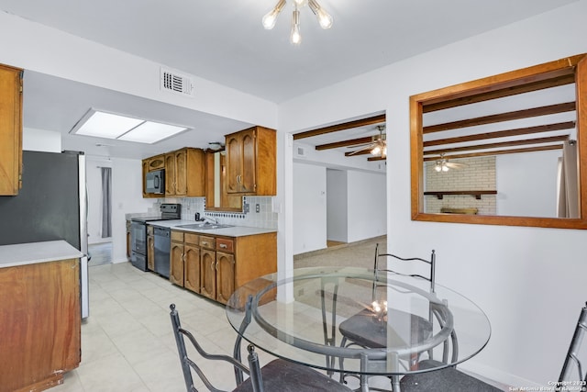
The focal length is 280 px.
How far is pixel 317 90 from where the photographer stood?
2895 millimetres

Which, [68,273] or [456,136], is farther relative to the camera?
[456,136]

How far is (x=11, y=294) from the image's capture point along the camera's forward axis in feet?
5.53

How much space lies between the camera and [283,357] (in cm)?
106

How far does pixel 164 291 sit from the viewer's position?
3727 mm

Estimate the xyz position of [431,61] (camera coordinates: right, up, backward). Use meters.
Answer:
(1.07, 1.04, -2.14)

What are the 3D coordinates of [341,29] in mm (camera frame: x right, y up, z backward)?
(326, 1124, -1867)

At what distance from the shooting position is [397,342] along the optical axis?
126 centimetres

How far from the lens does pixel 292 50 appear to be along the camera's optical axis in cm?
211

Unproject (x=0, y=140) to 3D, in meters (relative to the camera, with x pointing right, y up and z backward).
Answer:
(-1.82, 0.34, -1.71)

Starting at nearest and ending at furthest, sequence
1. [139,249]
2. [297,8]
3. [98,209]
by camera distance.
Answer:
[297,8]
[139,249]
[98,209]

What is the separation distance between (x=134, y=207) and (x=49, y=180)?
3171mm

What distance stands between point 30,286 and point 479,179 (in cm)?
827

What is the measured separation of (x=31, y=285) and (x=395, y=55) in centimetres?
305

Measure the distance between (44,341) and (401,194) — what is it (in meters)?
2.74

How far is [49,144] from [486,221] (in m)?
4.44

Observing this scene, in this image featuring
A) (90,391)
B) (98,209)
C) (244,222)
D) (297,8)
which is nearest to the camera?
(297,8)

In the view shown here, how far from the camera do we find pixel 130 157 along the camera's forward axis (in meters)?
5.43

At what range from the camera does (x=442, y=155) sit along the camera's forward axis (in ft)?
19.8

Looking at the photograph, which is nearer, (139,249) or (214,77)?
(214,77)

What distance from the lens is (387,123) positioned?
2.36 meters

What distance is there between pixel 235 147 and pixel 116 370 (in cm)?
246

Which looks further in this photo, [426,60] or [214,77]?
[214,77]
